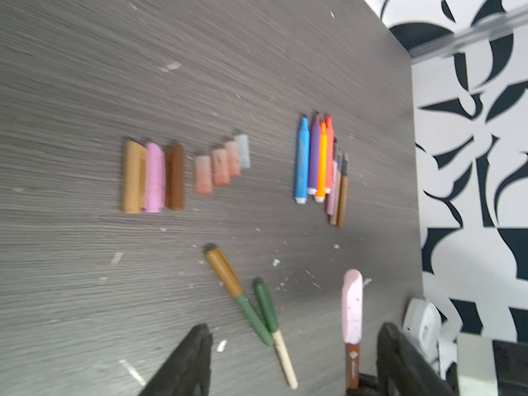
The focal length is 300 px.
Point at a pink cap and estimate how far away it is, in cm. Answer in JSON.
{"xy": [353, 283], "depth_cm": 20.6}
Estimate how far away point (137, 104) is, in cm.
27.1
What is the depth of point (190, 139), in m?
0.306
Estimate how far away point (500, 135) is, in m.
0.731
